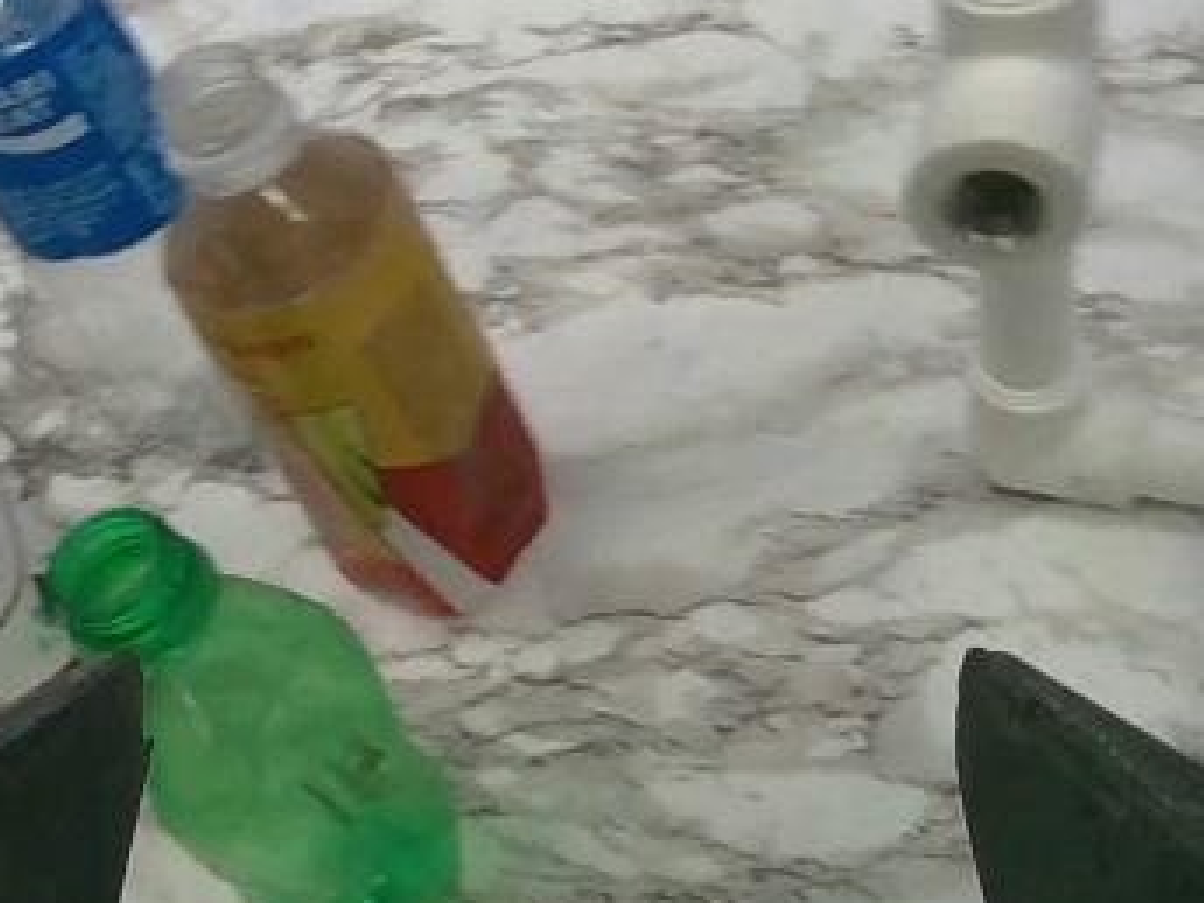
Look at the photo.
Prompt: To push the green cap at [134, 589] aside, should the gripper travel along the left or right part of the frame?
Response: Left

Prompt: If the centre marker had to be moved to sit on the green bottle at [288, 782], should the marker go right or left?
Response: Left

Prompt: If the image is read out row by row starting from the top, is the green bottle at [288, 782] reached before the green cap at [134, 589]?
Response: No

